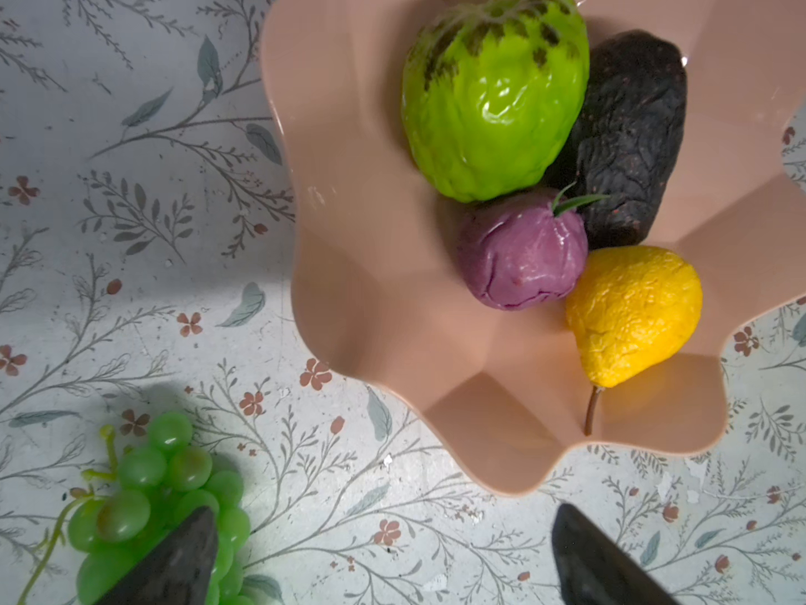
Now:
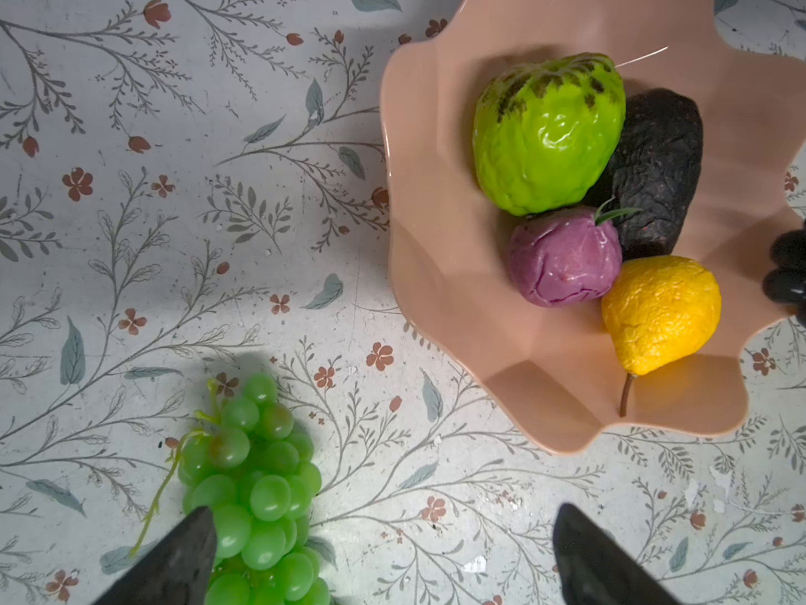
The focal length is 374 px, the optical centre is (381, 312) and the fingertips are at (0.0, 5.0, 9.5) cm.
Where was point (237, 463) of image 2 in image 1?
[133, 532]
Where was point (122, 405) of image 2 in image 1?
[11, 457]
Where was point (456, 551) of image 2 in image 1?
[413, 572]
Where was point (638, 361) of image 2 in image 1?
[605, 374]
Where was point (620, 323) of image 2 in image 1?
[585, 329]
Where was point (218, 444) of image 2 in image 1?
[108, 513]
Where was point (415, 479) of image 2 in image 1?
[365, 503]
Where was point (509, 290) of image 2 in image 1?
[460, 290]
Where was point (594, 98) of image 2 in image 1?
[546, 53]
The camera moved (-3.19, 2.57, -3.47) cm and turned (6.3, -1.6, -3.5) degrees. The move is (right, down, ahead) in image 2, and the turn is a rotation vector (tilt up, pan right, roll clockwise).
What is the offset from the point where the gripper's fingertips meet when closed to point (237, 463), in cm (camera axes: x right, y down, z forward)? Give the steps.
Same point in image 1: (133, 532)
Lens distortion: small
Corrected for the turn = (133, 532) rotated by (-6.3, 1.6, 3.5) degrees = (116, 570)
Parallax in x = 116 - 237 = -121 px
Pixels from centre = 116 - 381 = -265 px
Depth = (focal length · move right - pixels from centre · move ahead) / parallax = (374 · (-3.19) - (-265) · (-3.47)) / (-121) = (-1193.06 - 919.55) / (-121) = -2112.61 / (-121) = 17.5 cm
Right of the camera ≈ -6.7 cm
Down from the camera ≈ 6.6 cm
From the fingertips = (right, down, depth) - fingertips = (-6.7, 6.6, 17.5) - (0.0, 5.0, 9.5) = (-6.7, 1.6, 8.0) cm
Between the fingers? no
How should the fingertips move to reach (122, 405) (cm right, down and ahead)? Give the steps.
Same point in image 1: (11, 457)
Lens distortion: small
Corrected for the turn = (11, 457) rotated by (-6.3, 1.6, 3.5) degrees = (5, 478)
Parallax in x = 5 - 122 = -117 px
Pixels from centre = 5 - 381 = -376 px
Depth = (focal length · move right - pixels from centre · move ahead) / parallax = (374 · (-3.19) - (-376) · (-3.47)) / (-117) = (-1193.06 - 1304.72) / (-117) = -2497.78 / (-117) = 21.3 cm
Right of the camera ≈ -14.8 cm
Down from the camera ≈ 5.0 cm
From the fingertips = (right, down, depth) - fingertips = (-14.8, 5.0, 21.3) - (0.0, 5.0, 9.5) = (-14.8, 0.0, 11.8) cm
Between the fingers? no
